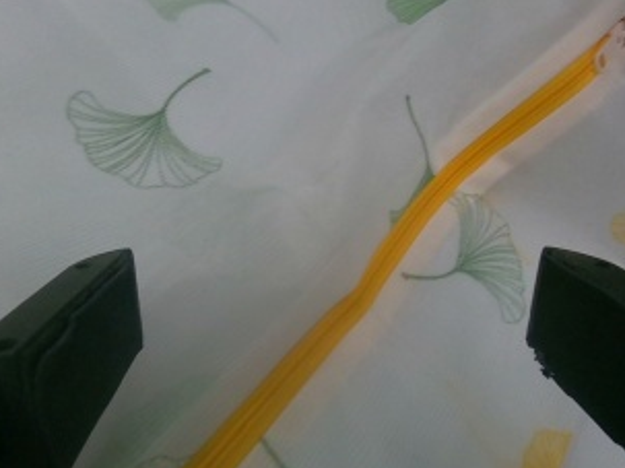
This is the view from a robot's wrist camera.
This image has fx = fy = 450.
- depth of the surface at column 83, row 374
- 69mm, roughly.
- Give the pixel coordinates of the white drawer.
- I can't tell, because I don't see any white drawer.
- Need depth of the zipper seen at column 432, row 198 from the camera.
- 189mm from the camera.
